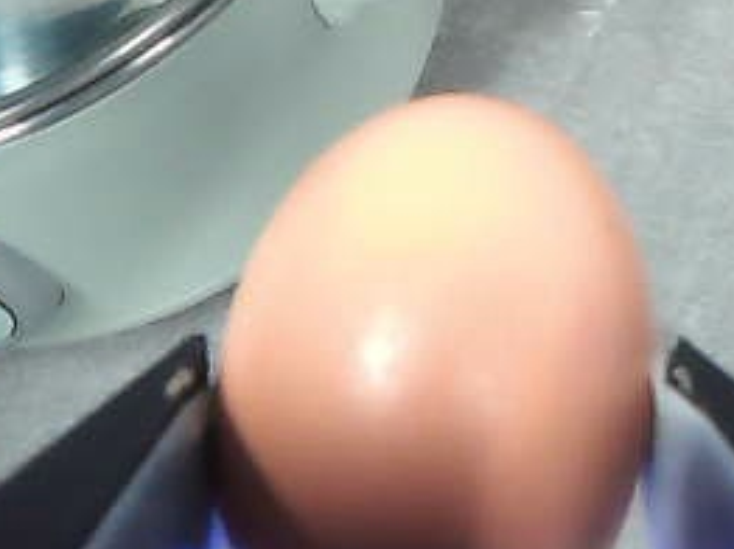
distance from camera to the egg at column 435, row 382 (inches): 4
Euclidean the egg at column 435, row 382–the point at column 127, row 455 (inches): 1
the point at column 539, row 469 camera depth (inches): 4
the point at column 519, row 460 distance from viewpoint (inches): 4
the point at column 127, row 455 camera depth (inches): 4
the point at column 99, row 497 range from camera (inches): 4
